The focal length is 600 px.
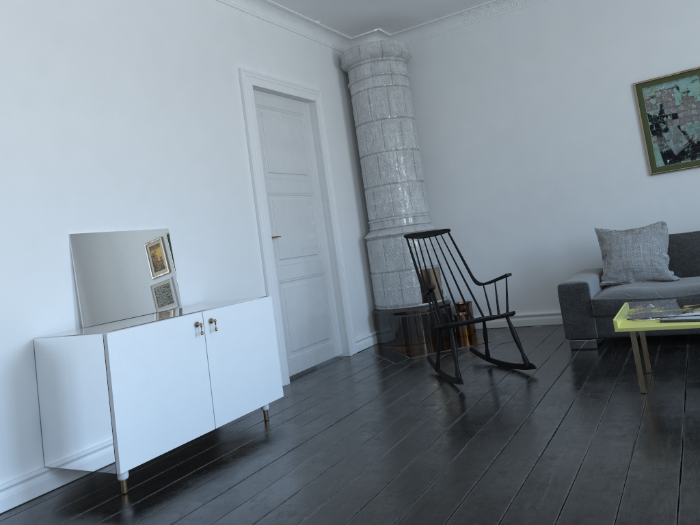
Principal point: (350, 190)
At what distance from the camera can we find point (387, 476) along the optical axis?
2.50m

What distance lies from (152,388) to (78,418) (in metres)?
0.35

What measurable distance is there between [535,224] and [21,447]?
14.5 ft

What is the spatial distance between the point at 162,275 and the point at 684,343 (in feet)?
11.5

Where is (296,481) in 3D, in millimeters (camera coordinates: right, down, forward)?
(-231, 1250, 2588)

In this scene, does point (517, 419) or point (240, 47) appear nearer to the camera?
point (517, 419)

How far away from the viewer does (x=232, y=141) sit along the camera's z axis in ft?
14.8

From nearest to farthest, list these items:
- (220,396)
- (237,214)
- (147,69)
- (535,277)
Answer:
(220,396), (147,69), (237,214), (535,277)

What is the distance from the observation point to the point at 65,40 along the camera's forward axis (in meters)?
3.42

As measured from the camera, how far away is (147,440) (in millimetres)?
2782

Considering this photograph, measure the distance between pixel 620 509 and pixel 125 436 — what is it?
79.5 inches

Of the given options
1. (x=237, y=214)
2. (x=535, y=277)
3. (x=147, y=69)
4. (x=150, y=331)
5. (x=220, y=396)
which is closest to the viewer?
(x=150, y=331)

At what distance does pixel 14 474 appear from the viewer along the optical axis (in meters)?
2.79

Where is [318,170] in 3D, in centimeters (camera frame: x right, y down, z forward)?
(-30, -19, 559)

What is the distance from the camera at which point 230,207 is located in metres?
4.38

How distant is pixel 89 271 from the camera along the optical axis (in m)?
3.28

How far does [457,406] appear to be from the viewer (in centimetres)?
337

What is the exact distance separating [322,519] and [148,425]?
105cm

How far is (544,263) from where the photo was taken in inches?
221

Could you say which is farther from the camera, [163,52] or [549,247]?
[549,247]

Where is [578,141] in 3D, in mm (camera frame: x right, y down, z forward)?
(2076, -444, 5465)

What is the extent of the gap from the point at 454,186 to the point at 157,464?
388 centimetres
